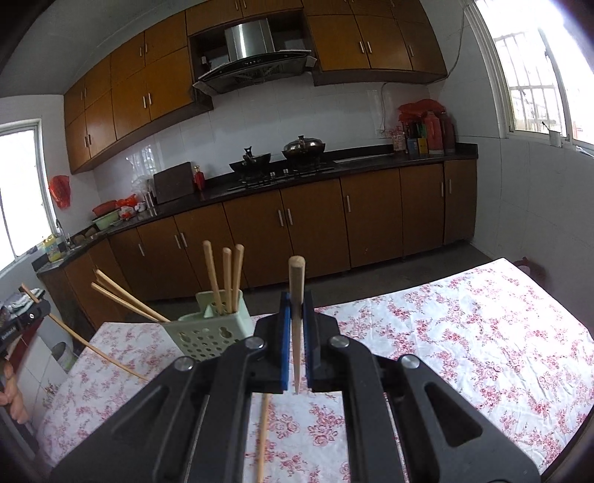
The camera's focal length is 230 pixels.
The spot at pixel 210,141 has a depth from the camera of 1.7 m.
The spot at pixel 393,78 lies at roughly 1.4 m from the camera.
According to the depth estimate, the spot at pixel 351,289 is 1.5 m from the camera.
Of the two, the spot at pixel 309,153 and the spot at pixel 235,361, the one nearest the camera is the spot at pixel 235,361.
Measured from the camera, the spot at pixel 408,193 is 1.4 m away.
